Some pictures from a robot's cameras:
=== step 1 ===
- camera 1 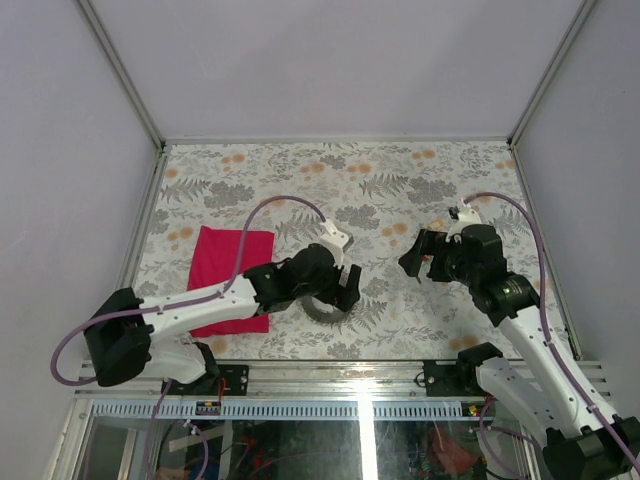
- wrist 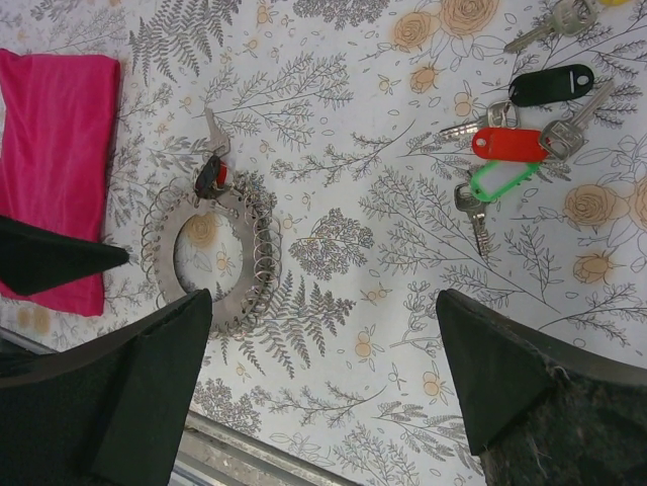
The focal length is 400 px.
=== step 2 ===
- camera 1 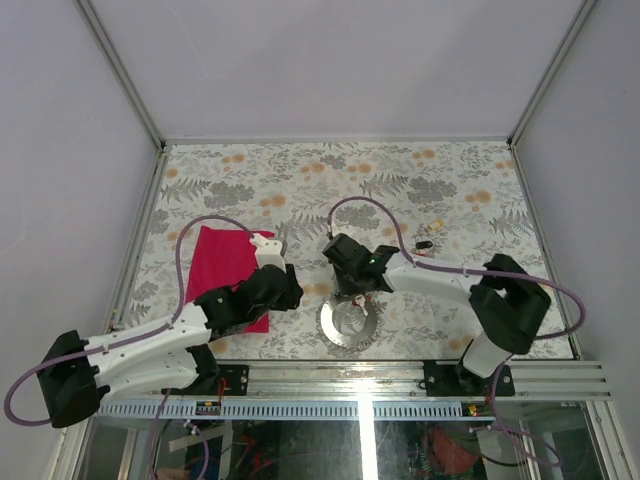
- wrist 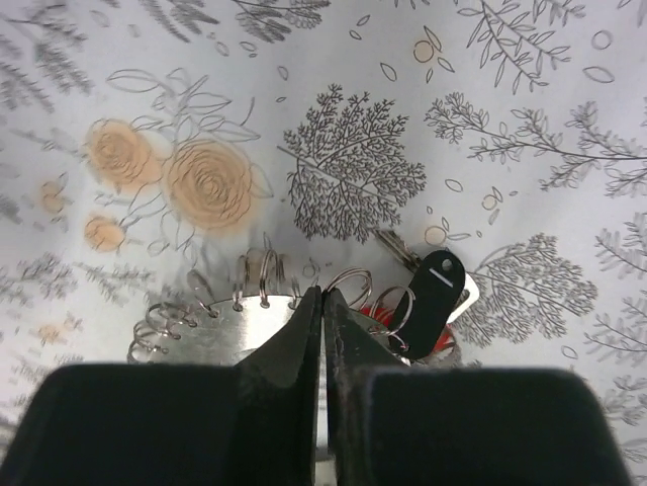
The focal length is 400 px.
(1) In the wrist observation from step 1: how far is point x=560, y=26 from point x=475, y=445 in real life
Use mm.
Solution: 264mm
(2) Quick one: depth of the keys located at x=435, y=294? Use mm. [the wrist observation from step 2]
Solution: 169mm
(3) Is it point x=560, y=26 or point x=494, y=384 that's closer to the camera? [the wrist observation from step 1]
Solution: Point x=494, y=384
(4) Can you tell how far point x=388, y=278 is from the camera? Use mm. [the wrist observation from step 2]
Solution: 177mm
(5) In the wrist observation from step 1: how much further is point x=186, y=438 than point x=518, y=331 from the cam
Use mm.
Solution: 292mm
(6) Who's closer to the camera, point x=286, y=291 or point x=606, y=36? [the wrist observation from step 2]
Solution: Point x=606, y=36
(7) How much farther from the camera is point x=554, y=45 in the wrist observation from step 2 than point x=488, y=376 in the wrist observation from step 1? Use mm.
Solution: 35mm
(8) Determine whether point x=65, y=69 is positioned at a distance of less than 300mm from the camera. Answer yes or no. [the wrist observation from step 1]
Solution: No
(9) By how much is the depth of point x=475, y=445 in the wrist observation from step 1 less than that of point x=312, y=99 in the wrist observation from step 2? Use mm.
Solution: 37mm
